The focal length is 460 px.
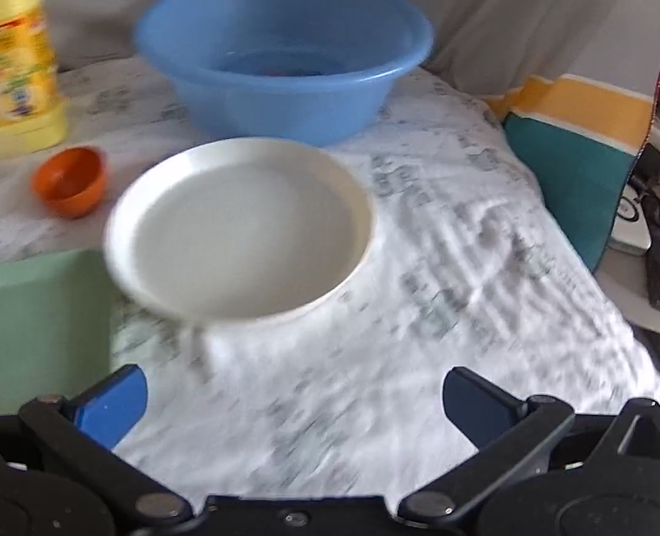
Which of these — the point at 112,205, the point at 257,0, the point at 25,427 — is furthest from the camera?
the point at 257,0

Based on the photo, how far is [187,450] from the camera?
0.22 m

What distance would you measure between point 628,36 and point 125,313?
1.649 feet

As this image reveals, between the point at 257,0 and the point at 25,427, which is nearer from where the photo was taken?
the point at 25,427

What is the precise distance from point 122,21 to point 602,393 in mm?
604

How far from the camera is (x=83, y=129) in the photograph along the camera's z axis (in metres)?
0.43

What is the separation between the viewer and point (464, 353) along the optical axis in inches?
10.68

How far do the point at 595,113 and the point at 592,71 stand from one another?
0.05 metres

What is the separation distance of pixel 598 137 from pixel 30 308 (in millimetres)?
516

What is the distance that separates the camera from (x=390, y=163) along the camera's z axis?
0.39m

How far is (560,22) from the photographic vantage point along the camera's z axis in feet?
1.43

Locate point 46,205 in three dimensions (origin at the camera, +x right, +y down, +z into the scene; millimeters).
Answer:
(-223, -49, 312)

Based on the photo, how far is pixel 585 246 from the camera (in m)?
0.40

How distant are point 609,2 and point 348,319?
0.43 meters

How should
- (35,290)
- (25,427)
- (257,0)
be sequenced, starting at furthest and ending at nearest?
(257,0)
(35,290)
(25,427)

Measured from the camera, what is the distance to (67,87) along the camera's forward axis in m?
0.45

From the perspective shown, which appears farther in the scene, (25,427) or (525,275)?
(525,275)

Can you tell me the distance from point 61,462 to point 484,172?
1.334ft

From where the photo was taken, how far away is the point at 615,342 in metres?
0.28

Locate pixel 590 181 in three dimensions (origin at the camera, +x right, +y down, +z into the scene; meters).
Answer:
(0.261, -0.084, 0.399)

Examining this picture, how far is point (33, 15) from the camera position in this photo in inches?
12.51

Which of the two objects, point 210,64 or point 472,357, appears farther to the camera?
point 210,64

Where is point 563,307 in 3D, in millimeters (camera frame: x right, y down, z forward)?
(167, 28, 299)
